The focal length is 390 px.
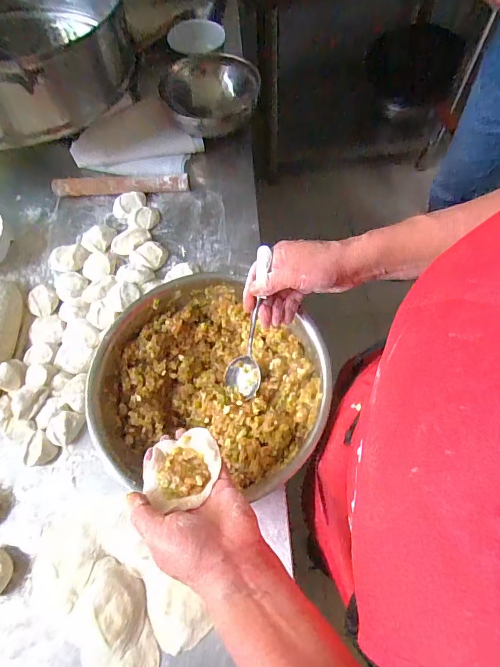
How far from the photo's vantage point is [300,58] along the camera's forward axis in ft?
3.583

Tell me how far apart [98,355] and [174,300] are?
10.9 centimetres

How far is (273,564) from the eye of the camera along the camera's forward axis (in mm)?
279

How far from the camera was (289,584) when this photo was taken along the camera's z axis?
0.885 feet

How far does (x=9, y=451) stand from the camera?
0.482 m

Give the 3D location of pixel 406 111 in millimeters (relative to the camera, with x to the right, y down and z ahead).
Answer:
(541, -768, 1338)

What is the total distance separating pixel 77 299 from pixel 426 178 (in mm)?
1639

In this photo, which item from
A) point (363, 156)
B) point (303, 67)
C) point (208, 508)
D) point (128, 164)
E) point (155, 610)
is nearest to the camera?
point (208, 508)

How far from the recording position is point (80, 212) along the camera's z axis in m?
0.623

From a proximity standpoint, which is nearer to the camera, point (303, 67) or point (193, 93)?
point (193, 93)

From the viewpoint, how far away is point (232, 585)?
0.863 ft

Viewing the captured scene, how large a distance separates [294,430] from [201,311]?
18.6 cm

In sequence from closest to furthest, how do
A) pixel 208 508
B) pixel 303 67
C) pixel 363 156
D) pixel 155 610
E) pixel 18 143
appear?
pixel 208 508 < pixel 155 610 < pixel 18 143 < pixel 303 67 < pixel 363 156

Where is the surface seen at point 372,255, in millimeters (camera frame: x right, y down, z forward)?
(115, -73, 365)

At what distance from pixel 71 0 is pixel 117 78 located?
19.8 cm

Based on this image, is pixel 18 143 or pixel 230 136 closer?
pixel 18 143

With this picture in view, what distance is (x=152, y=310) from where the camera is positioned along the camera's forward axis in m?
0.481

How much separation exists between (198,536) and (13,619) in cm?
30.4

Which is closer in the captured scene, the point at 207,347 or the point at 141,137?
the point at 207,347

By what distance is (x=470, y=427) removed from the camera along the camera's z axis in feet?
0.392

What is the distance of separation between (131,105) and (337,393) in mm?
557

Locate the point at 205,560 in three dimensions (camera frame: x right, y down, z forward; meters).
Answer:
(-0.030, 0.154, 0.272)

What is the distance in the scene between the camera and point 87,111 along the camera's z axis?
23.51 inches
